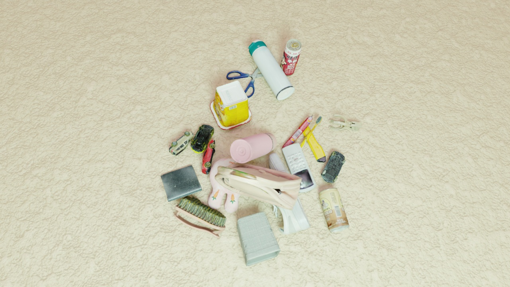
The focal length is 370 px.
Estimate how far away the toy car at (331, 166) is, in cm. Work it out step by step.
Edge pixels: (340, 152), (326, 181)
Actual size across the view ~ 9.8 cm
Size in the image = sqrt((340 - 326)**2 + (181 - 152)**2) = 32 px
Depth = focal length * actual size / size in the image = 370 * 9.8 / 32 = 113.3 cm
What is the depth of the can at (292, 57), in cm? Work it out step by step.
Edge pixels: (296, 39), (286, 75)
Actual size across the view ~ 12.4 cm
Size in the image = sqrt((296 - 286)**2 + (75 - 39)**2) = 37 px
Depth = focal length * actual size / size in the image = 370 * 12.4 / 37 = 124.0 cm
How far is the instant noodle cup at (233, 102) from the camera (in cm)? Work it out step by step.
Edge pixels: (222, 85), (237, 126)
Actual size across the view ~ 13.5 cm
Size in the image = sqrt((237 - 222)**2 + (126 - 85)**2) = 44 px
Depth = focal length * actual size / size in the image = 370 * 13.5 / 44 = 113.5 cm
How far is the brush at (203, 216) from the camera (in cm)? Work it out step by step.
Edge pixels: (178, 203), (223, 230)
Actual size across the view ~ 14.4 cm
Size in the image = sqrt((223 - 178)**2 + (230 - 203)**2) = 52 px
Depth = focal length * actual size / size in the image = 370 * 14.4 / 52 = 102.5 cm
